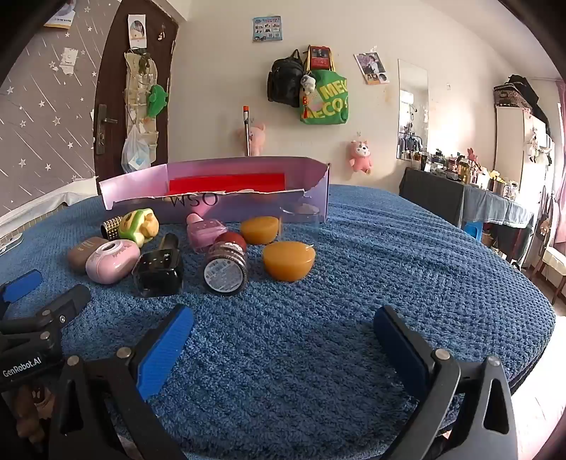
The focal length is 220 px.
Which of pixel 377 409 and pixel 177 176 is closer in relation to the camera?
pixel 377 409

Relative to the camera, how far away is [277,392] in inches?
2.90

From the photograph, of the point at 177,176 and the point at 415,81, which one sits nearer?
the point at 177,176

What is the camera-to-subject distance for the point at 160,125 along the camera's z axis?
1186 millimetres

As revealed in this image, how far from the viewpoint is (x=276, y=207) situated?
242mm

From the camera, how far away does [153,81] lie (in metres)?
0.895

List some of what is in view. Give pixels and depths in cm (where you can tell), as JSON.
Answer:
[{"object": "pink oval case", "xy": [112, 262], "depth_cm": 12.6}, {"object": "black bottle", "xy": [159, 270], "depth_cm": 12.0}, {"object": "purple cardboard box", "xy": [248, 207], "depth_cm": 24.0}, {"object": "cluttered side table", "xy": [470, 191]}, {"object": "glitter jar", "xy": [226, 267], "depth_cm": 12.8}, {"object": "pink bottle", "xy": [205, 229], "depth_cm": 18.6}]

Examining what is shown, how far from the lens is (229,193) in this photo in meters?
0.227

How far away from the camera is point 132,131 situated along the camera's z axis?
33.78 inches

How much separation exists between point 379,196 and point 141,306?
45.4 centimetres

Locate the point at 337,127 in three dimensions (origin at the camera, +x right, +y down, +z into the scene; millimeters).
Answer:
(378, -831, 1327)

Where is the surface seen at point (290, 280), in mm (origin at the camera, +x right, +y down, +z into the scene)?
(5, 23, 146)

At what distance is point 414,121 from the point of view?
1292mm

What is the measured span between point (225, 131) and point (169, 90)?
0.615 meters

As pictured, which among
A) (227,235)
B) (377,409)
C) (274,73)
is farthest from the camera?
(274,73)

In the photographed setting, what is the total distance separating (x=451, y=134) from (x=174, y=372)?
87.36 inches

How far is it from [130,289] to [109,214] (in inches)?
7.27

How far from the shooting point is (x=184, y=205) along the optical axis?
23.2cm
